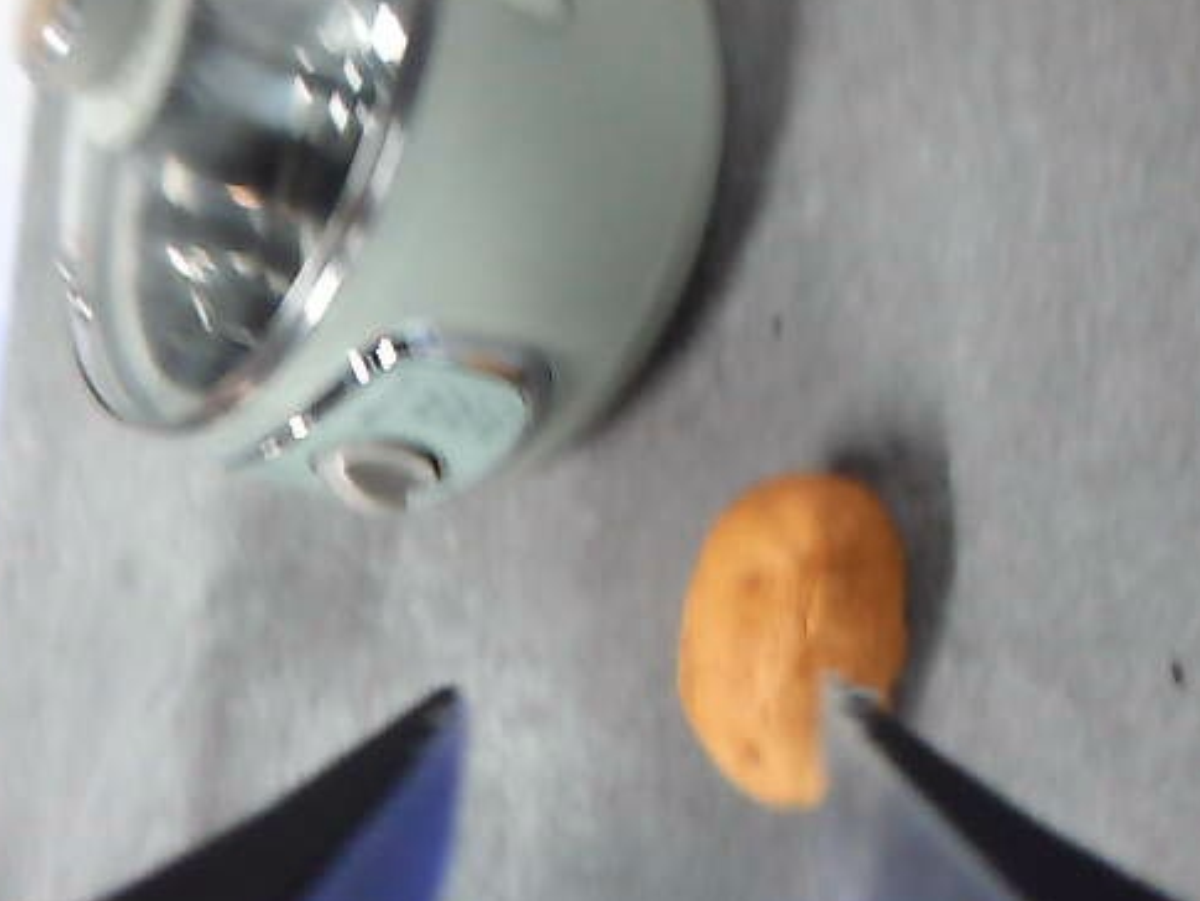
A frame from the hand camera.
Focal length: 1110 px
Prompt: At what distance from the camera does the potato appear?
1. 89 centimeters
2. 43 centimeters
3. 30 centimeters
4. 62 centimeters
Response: 3

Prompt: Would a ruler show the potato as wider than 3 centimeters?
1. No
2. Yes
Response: 2

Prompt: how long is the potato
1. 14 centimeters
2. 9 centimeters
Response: 2

